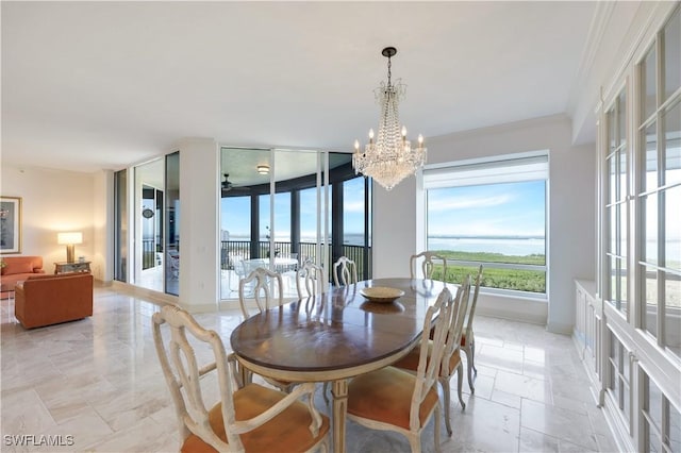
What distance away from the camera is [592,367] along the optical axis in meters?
2.66

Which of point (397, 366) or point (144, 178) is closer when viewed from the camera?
point (397, 366)

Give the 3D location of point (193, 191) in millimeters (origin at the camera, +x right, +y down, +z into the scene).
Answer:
(-2408, -565, 4816)

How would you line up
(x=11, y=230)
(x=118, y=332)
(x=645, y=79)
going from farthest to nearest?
(x=11, y=230)
(x=118, y=332)
(x=645, y=79)

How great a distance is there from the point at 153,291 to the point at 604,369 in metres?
6.66

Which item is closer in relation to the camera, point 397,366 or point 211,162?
point 397,366

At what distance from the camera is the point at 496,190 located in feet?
15.9

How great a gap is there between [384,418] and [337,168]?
4.50m

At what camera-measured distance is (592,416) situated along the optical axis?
2.14 m

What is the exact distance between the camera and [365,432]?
1.97 meters

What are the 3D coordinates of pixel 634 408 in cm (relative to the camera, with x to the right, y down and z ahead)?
(170, 105, 170)

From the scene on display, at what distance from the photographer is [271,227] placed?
17.2ft

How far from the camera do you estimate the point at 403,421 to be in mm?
1483

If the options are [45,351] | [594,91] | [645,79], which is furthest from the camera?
[45,351]

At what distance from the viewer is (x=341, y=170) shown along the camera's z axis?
18.1 ft

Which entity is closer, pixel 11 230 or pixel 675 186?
pixel 675 186

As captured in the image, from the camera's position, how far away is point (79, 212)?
7.25 m

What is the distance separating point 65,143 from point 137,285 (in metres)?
3.01

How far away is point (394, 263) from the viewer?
199 inches

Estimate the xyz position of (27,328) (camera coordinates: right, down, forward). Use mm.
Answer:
(-4214, 1367, 3965)

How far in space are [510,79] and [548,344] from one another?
298cm

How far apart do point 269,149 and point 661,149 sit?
482 cm

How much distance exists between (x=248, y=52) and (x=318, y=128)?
6.23ft
